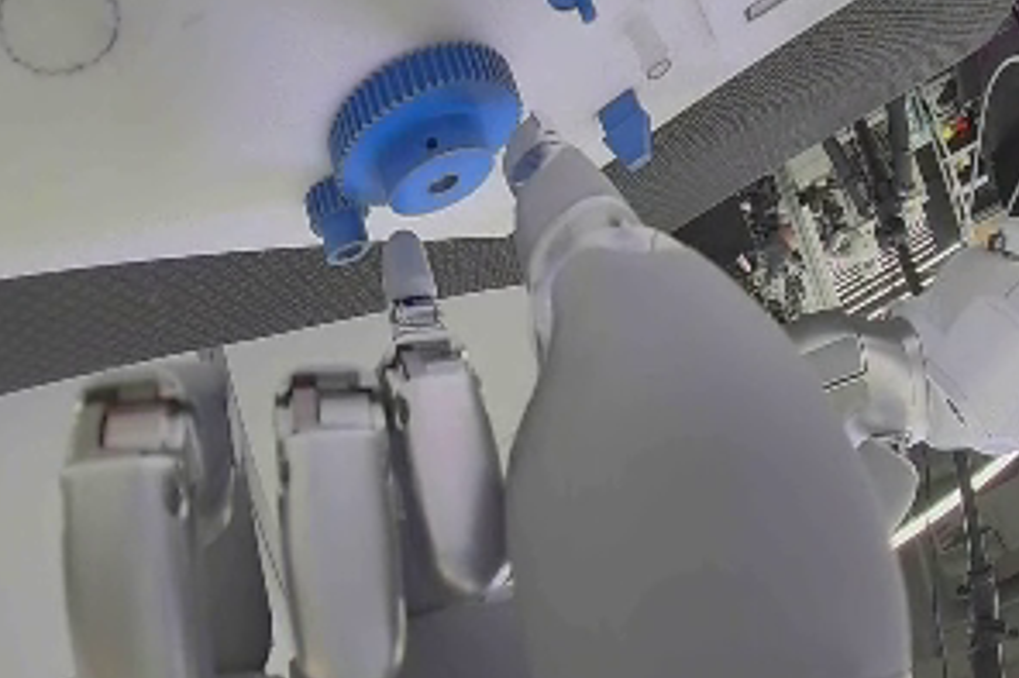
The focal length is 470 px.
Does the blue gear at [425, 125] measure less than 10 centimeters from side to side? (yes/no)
Yes

